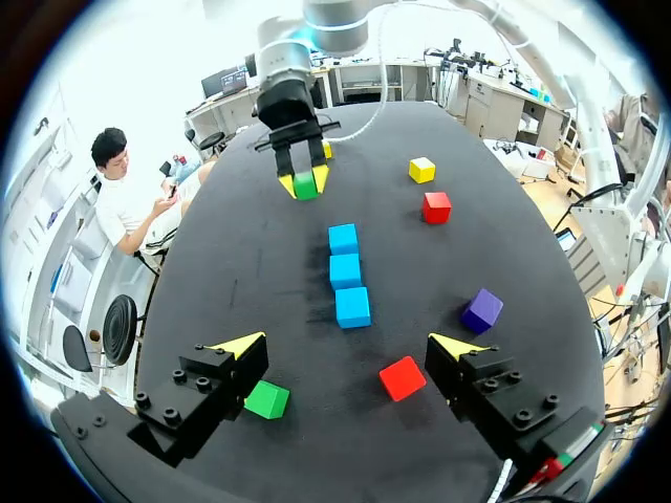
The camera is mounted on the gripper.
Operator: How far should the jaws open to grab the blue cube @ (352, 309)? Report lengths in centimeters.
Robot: Measured across, the blue cube @ (352, 309) comes to 2.9 cm.
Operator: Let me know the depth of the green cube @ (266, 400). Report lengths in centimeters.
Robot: Along the camera's viewing axis, the green cube @ (266, 400) is 15.4 cm out.
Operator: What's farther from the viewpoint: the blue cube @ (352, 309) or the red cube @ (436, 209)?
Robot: Depth comparison of the blue cube @ (352, 309) and the red cube @ (436, 209): the farther is the red cube.
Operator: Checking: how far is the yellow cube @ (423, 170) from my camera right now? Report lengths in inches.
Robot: In this image, the depth of the yellow cube @ (423, 170) is roughly 12.1 in.
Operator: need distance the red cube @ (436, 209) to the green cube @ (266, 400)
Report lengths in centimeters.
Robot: The green cube @ (266, 400) lies at a distance from the red cube @ (436, 209) of about 28.2 cm.
